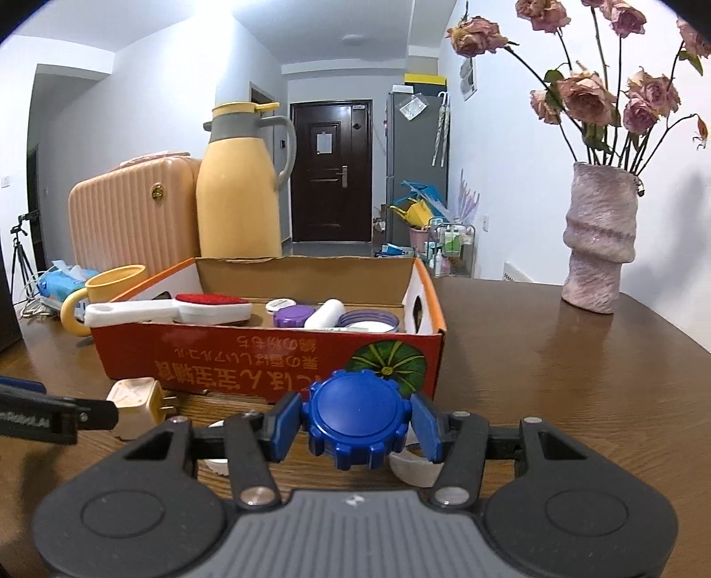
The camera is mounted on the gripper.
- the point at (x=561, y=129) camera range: 413 mm
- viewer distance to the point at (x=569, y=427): 220 mm
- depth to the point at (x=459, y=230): 1885 mm
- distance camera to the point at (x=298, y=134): 4185 mm
